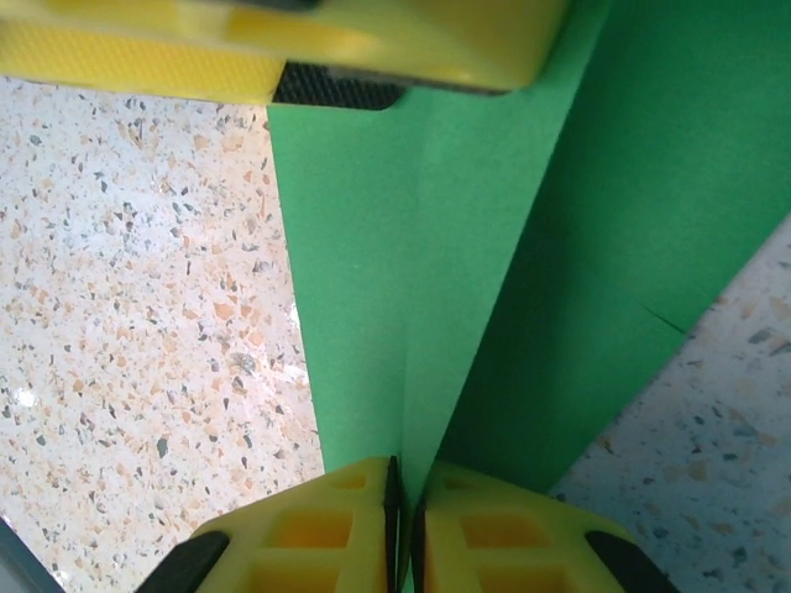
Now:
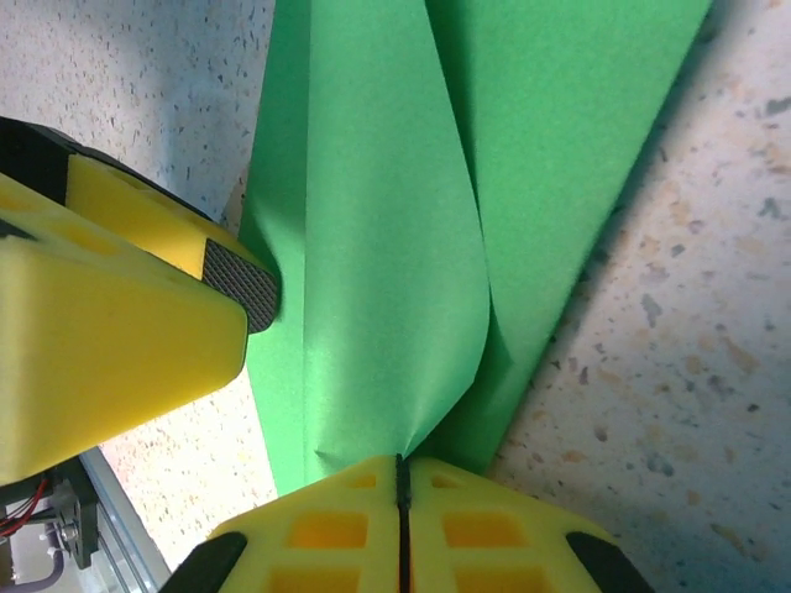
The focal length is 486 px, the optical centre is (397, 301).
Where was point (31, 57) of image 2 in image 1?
out of view
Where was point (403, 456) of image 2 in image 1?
on the gripper
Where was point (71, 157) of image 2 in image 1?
out of view
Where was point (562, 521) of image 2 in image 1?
on the gripper
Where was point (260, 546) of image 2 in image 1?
on the gripper
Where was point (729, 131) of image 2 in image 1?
out of view
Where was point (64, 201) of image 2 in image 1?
out of view
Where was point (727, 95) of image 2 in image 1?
out of view
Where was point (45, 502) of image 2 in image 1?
out of view
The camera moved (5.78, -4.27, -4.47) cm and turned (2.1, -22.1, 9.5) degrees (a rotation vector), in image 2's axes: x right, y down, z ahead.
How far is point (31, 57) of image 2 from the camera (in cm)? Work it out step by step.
Match in image 1: out of view, so can't triangulate
Estimated depth ≈ 27.5 cm
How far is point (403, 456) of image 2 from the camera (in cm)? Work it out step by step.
Match in image 1: it moves with the camera, so can't triangulate
Estimated depth ≈ 8.8 cm
